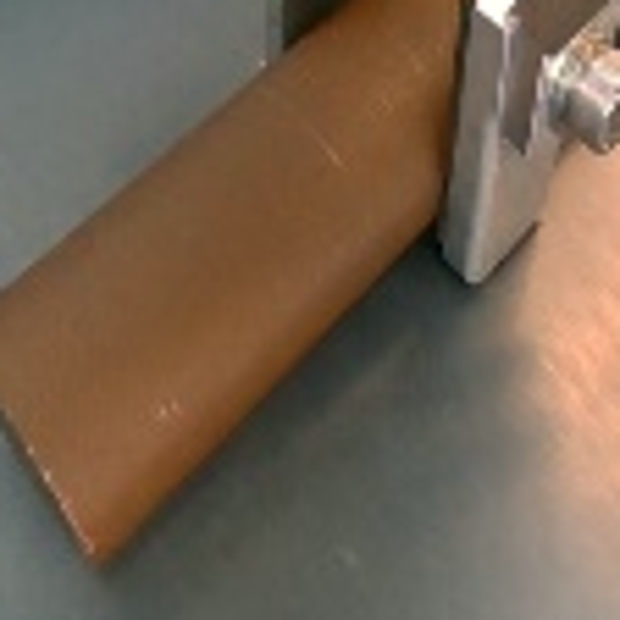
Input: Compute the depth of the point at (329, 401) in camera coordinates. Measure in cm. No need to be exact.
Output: 13 centimetres
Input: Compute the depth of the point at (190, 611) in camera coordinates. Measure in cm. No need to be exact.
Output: 12 centimetres
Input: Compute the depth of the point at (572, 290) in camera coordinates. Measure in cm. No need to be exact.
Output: 14 centimetres
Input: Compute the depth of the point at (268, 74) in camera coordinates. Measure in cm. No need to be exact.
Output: 14 centimetres
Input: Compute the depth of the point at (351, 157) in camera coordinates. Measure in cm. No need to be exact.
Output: 13 centimetres
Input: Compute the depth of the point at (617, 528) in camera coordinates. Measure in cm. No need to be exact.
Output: 12 centimetres
